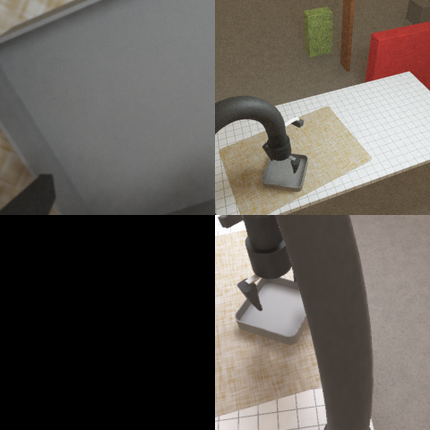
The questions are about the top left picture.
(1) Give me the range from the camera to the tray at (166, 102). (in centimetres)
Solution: It's about 21.3 cm away.
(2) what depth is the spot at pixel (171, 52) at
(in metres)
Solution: I'd say 0.199 m.
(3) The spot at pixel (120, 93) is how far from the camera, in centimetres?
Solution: It's about 21.5 cm away.
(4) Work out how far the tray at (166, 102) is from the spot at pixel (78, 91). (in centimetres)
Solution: Best guess: 5.2 cm.
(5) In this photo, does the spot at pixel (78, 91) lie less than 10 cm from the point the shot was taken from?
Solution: no
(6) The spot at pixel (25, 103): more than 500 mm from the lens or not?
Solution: no
